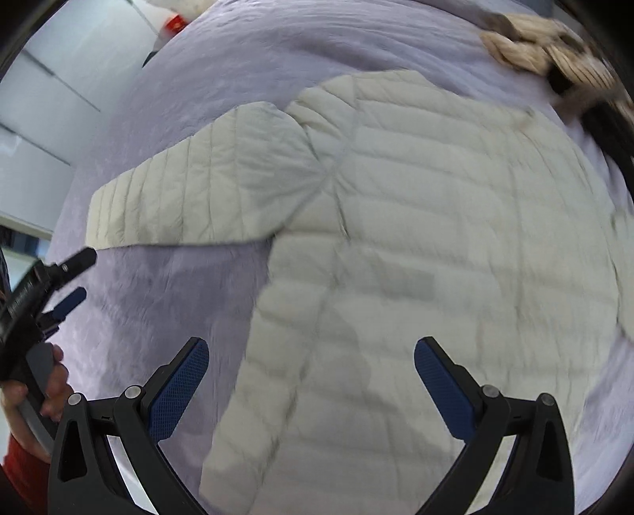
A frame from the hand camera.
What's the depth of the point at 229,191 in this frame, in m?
0.251m
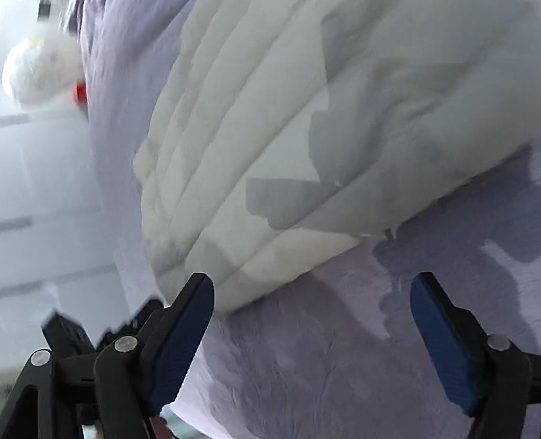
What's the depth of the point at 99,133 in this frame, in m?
0.910m
